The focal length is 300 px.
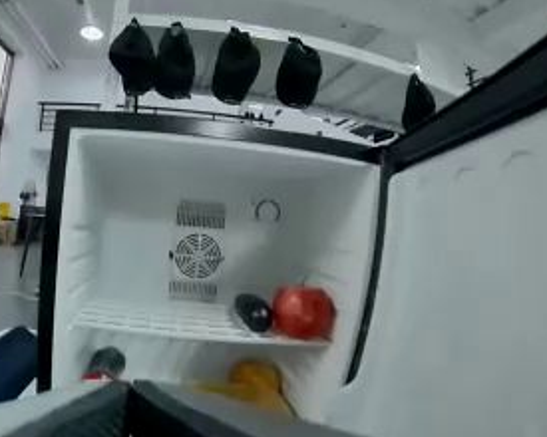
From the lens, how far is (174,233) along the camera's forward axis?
1.691ft

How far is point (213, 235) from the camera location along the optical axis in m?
0.54

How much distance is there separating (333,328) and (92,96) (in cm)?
652.3

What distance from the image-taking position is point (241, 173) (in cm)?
51.0

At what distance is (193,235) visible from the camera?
528 millimetres

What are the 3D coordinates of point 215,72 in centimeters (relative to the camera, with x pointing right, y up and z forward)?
(-16.6, 50.4, 99.0)

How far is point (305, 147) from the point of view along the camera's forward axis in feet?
1.24

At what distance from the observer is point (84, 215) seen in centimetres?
32.6

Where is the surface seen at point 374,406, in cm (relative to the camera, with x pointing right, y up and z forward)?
(12.0, -18.9, 30.7)

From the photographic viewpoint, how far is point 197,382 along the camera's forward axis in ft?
1.76

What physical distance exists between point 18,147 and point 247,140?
6.46 metres

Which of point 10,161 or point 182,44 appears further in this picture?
point 10,161

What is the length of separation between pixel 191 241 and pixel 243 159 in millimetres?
197

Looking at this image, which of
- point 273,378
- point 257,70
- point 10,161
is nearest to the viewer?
point 273,378

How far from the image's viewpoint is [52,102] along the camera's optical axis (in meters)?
4.77

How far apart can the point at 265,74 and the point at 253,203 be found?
0.93 meters

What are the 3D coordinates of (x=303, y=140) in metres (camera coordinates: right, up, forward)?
(0.038, 0.093, 0.377)

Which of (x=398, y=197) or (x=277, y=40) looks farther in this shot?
(x=277, y=40)

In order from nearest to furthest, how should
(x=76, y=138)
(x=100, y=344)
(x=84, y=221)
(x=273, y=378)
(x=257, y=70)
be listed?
(x=76, y=138)
(x=84, y=221)
(x=100, y=344)
(x=273, y=378)
(x=257, y=70)

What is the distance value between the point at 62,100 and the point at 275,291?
652.8cm

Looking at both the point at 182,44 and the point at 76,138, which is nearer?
the point at 76,138

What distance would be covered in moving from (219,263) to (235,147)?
0.26 meters

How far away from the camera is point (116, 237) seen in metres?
0.47
